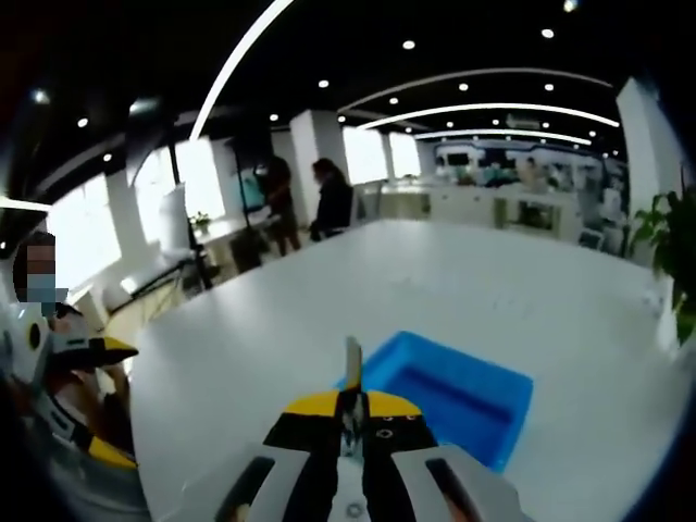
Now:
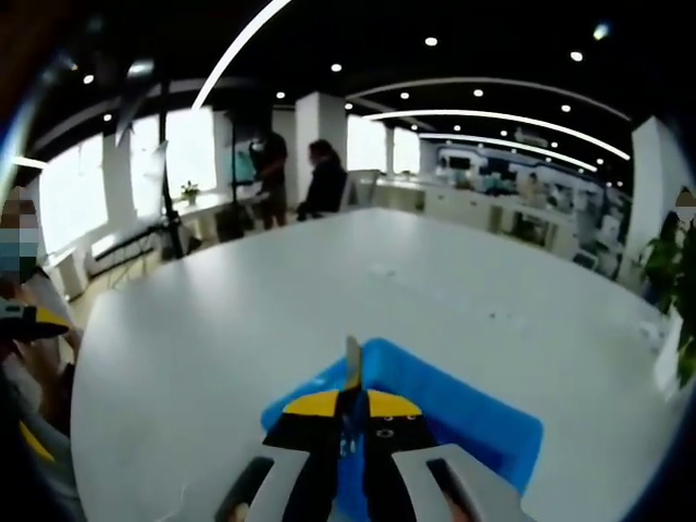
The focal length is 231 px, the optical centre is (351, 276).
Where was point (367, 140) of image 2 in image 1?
[364, 149]
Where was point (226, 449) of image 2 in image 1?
hidden
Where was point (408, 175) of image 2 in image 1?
[410, 179]
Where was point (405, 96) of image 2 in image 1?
[394, 101]
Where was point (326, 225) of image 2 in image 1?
[341, 243]
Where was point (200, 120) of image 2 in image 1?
[199, 150]
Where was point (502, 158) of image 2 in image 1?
[499, 147]
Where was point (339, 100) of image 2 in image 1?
[332, 114]
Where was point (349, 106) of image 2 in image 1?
[342, 118]
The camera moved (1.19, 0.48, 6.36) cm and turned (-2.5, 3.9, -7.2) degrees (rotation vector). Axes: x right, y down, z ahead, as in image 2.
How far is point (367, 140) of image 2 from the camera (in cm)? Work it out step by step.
Match in image 1: (364, 149)
Lens distortion: too large to triangulate
Estimated depth ~ 430.9 cm
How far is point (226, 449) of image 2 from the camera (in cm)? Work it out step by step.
Match in image 1: hidden, so can't triangulate
Estimated depth ~ 13.6 cm
